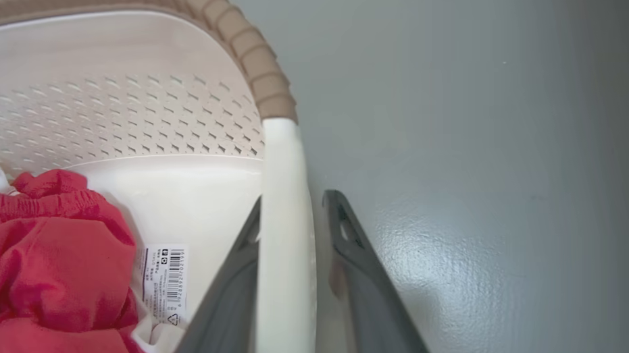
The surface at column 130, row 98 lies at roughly 0.185 meters from the camera.
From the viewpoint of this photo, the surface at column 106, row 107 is 0.194 meters away.
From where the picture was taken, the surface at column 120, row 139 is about 0.220 meters away.
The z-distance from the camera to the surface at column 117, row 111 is 0.197 meters.
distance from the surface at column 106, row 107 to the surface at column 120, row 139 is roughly 0.031 meters
